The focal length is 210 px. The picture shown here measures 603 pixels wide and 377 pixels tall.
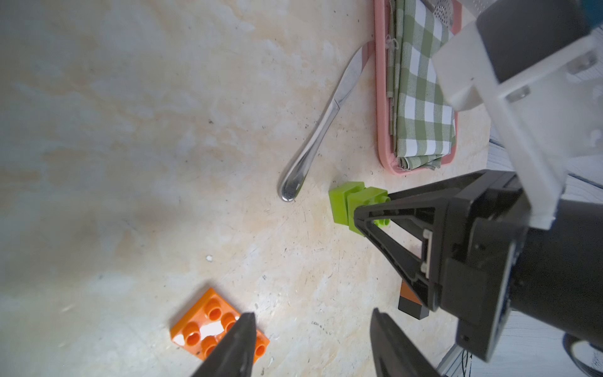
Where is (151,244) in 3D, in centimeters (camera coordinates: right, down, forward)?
(-8.8, 2.4, 11.8)

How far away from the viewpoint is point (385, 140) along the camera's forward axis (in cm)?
23.1

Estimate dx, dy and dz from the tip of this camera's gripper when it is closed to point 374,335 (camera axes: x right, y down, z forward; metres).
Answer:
(0.027, 0.002, -0.008)

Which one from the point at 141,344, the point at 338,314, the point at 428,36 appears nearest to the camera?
the point at 141,344

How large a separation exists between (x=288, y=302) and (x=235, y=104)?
151 millimetres

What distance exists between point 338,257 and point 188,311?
13.6cm

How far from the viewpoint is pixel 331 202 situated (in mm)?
201

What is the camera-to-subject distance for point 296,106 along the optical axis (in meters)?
0.170

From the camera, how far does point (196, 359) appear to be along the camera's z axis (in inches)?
5.44

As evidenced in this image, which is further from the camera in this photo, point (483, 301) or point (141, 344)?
point (141, 344)

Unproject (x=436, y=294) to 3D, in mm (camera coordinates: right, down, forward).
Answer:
(64, 45, 106)

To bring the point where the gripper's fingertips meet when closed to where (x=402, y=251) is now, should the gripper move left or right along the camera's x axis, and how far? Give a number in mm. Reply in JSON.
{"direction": "right", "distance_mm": 61}

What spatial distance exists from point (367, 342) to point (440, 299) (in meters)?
0.196

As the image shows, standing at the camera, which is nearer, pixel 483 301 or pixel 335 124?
pixel 483 301

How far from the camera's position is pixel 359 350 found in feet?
0.836

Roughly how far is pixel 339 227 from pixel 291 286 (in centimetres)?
7.1

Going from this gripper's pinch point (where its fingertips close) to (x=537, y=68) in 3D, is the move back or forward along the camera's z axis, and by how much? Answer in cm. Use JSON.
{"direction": "back", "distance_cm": 2.6}

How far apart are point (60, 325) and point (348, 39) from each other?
0.885 ft

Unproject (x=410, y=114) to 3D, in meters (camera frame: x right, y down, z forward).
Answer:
(0.123, -0.096, 0.253)

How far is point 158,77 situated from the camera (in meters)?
0.114

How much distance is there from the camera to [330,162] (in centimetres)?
19.9

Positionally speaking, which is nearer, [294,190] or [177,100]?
[177,100]

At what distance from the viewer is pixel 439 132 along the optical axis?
0.301 metres

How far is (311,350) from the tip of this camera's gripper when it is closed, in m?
0.138

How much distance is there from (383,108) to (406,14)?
0.091 m

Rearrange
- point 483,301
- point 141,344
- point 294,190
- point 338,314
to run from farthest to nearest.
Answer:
point 338,314, point 294,190, point 141,344, point 483,301

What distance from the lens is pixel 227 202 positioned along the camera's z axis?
0.142 meters
